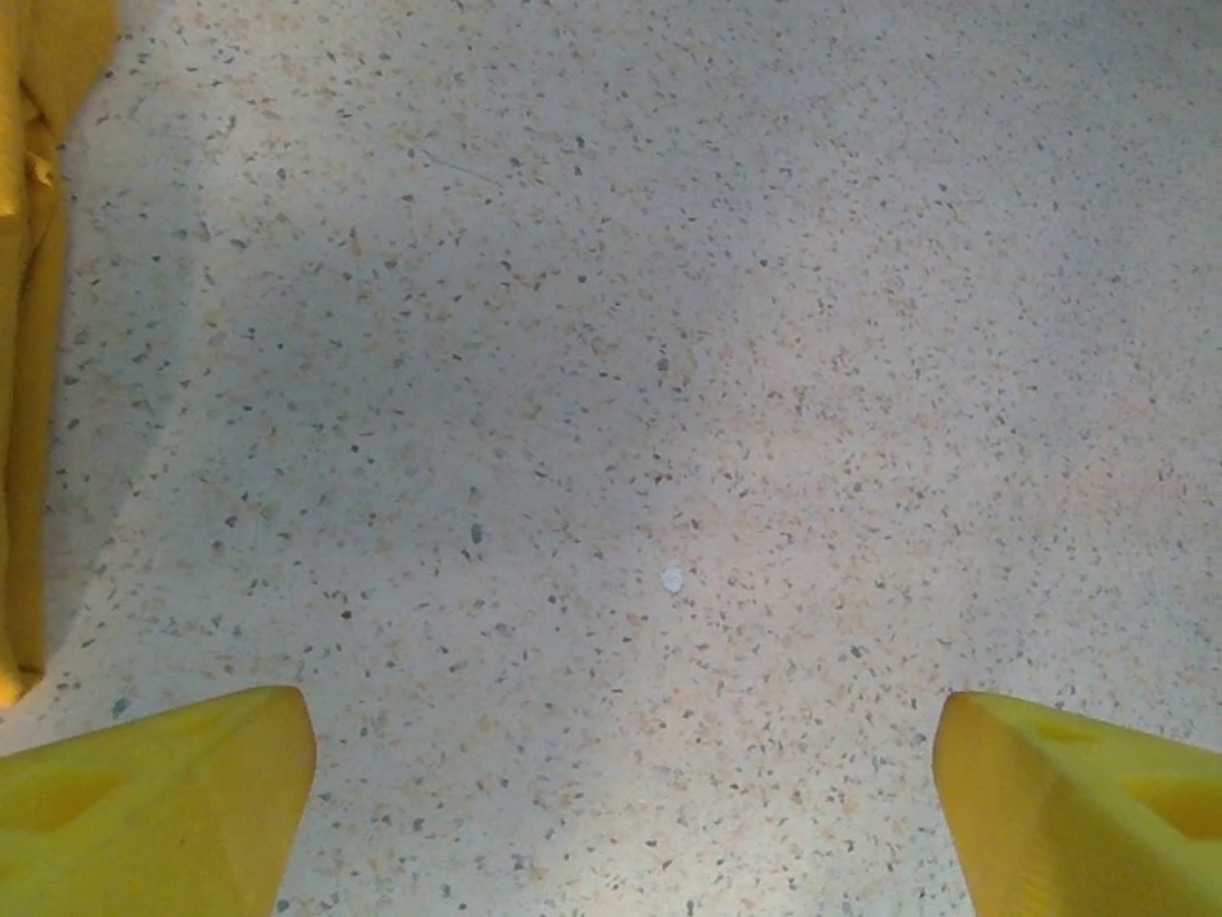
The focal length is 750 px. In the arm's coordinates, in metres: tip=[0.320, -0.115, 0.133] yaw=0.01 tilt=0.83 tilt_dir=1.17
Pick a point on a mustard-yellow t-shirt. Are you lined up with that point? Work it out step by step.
Mustard-yellow t-shirt: at (23, 344)
Going straight down, the gripper lands at: (444, 693)
Offset right in the picture: about -0.107 m
Offset up in the picture: about 0.080 m
Picture right, in the arm's axes = (cos(yaw), sin(yaw)) = (cos(0.01), sin(0.01)) = (1.000, 0.010)
Picture up, in the arm's axes = (-sin(yaw), cos(yaw)) = (-0.010, 1.000)
Move = offset right * picture right + offset up * picture up = -0.107 * (1.000, 0.010) + 0.080 * (-0.010, 1.000) = (-0.108, 0.079) m
New position = tip + move = (0.320, -0.115) + (-0.108, 0.079) = (0.212, -0.036) m
Distance to move = sqrt((-0.108)^2 + 0.079^2) = 0.134 m
Lined up (within 0.02 m)? 0.134 >= 0.02, so no
